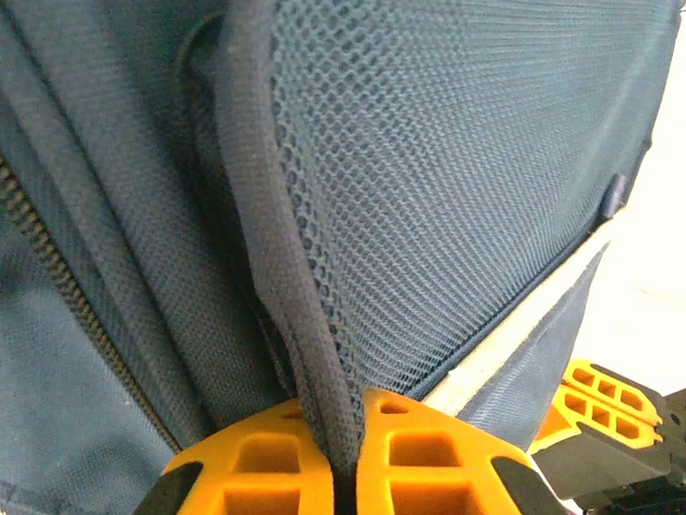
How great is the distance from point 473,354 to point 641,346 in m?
0.714

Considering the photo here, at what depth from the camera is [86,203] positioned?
6.3 centimetres

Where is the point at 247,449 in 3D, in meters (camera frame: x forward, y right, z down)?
(0.069, -0.015, 0.032)

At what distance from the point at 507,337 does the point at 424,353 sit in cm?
4.2

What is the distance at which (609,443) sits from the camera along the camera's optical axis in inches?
7.69

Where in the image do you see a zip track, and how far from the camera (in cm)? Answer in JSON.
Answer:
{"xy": [59, 279], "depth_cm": 6.8}

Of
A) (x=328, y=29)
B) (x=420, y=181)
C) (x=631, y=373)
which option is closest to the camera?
(x=328, y=29)

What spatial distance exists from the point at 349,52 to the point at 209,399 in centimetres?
6.7

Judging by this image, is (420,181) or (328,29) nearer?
(328,29)

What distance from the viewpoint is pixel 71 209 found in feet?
0.206

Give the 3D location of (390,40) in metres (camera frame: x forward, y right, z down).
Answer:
(0.067, 0.008, -0.035)

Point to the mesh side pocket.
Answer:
(461,182)

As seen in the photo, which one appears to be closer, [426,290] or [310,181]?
[310,181]

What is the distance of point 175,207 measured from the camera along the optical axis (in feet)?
0.223

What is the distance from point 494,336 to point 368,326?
0.063 meters

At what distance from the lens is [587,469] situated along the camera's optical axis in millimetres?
207

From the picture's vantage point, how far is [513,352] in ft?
0.446

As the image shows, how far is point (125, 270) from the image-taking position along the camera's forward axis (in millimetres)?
69

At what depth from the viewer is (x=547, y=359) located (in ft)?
0.551
